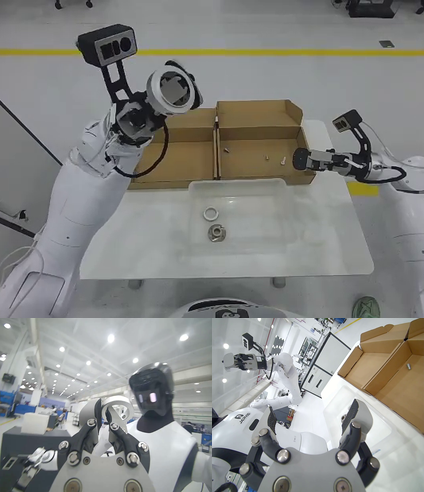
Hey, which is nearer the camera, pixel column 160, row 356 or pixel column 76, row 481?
pixel column 76, row 481

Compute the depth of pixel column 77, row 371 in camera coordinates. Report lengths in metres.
approximately 5.78 m

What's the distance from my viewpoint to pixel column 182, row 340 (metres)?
approximately 2.31 m

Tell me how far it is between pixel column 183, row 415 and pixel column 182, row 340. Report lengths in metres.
approximately 4.88 m

